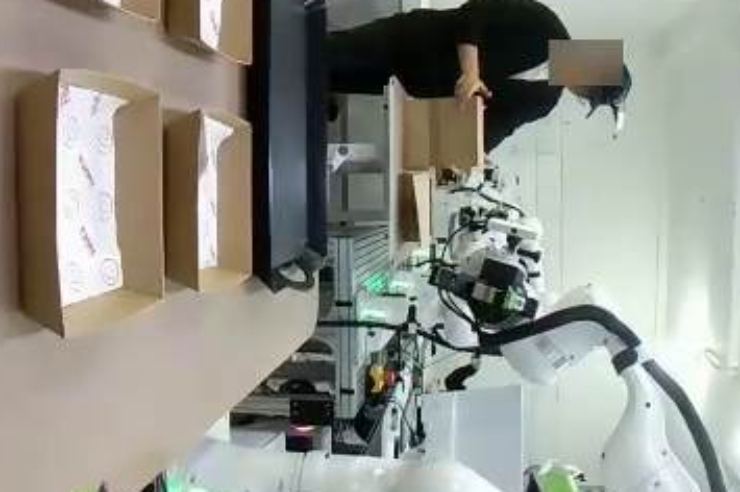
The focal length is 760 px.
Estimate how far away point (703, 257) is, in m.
4.289
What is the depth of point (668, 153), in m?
4.483
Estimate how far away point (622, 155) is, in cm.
452.3
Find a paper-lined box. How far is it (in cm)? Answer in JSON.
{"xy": [203, 142], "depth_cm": 59.3}
